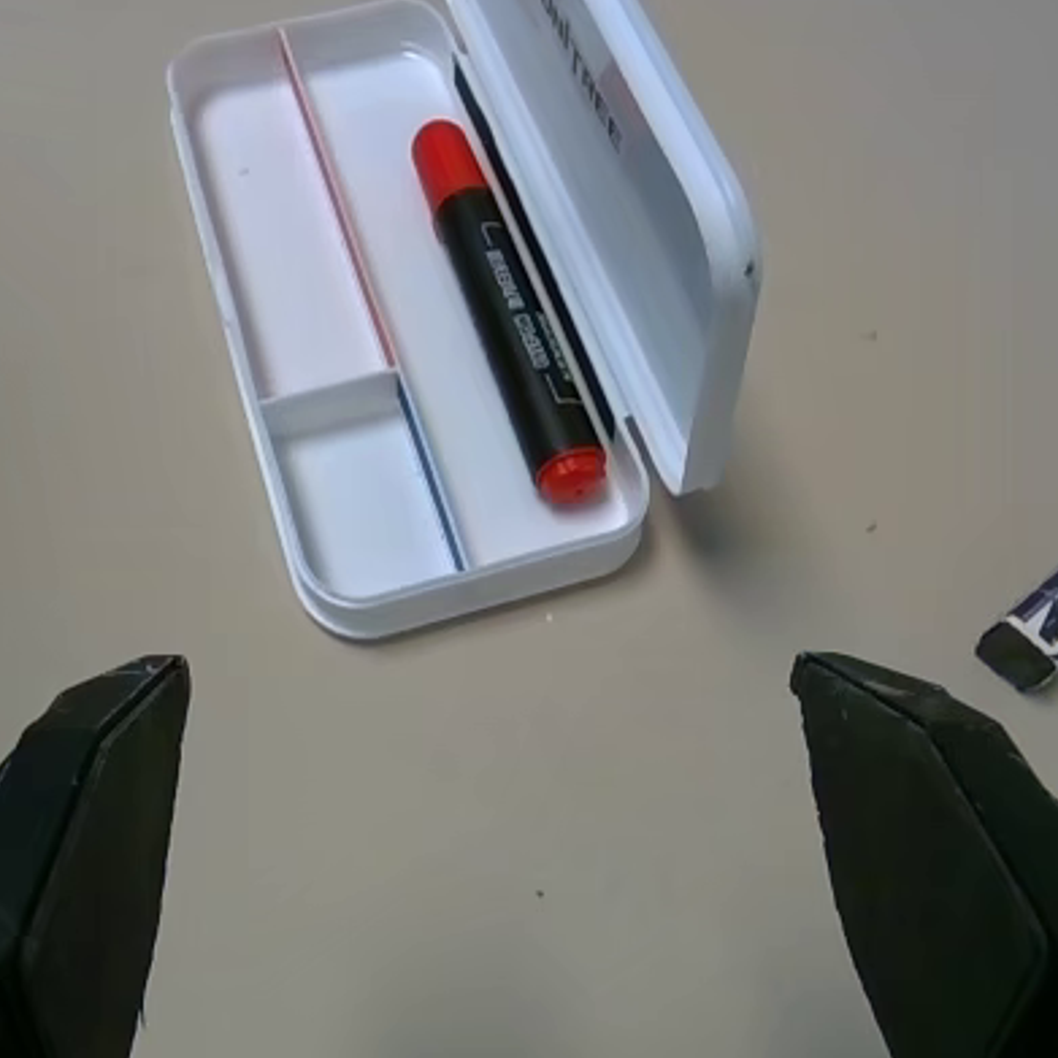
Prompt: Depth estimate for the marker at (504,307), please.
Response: Approx. 26.9 centimetres

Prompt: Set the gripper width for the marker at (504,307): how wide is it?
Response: Approx. 1.7 centimetres

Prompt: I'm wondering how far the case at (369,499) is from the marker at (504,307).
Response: Approx. 6.0 centimetres

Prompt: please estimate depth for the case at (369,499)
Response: Approx. 26.3 centimetres

